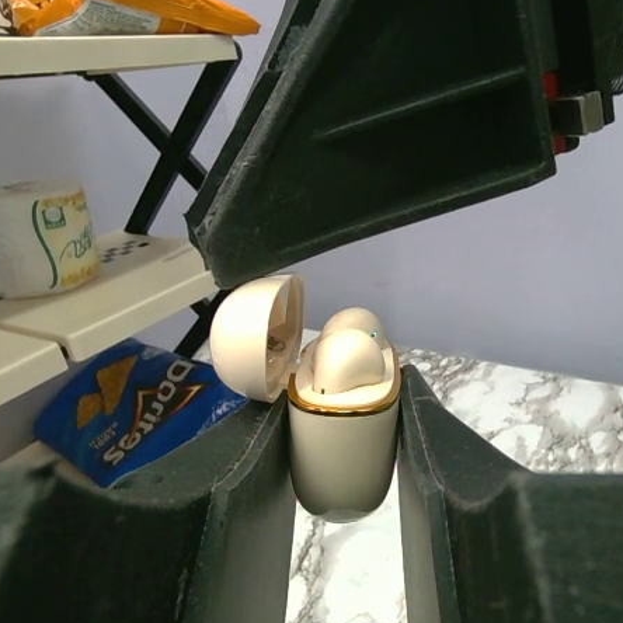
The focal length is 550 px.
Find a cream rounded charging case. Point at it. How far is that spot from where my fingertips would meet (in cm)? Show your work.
Where the fingertips would meet: at (349, 379), depth ≈ 14.9 cm
Cream rounded charging case: at (343, 383), depth ≈ 10.7 cm
Ahead = object depth − fingertip depth = 10.7 − 14.9 = -4.2 cm
Right of the fingertips ≈ 0.1 cm
Down from the fingertips ≈ -0.4 cm
Straight-line distance = √(ahead² + right² + down²) = √((-4.2)² + 0.1² + (-0.4)²) = 4.2 cm
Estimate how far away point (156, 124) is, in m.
0.614
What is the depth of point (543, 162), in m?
0.125
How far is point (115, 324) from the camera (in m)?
0.439
